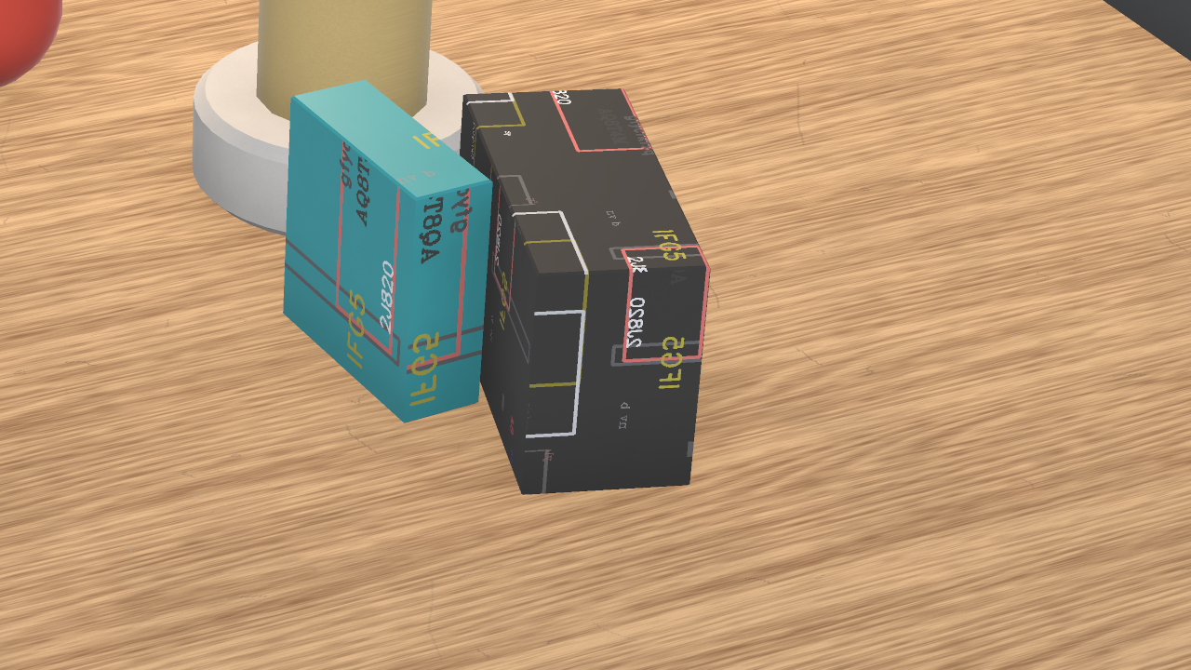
Query: So how far away from us is the box @ [586, 293] in this picture?
Result: Approx. 1.27 m
Query: Depth of the spot at [327, 50] from the viewer?
Result: Approx. 1.42 m
Query: How far is the spot at [239, 168] away from the spot at [258, 306]?
Result: Approx. 0.06 m
Query: What's the depth to the spot at [283, 219]?
Result: Approx. 1.43 m
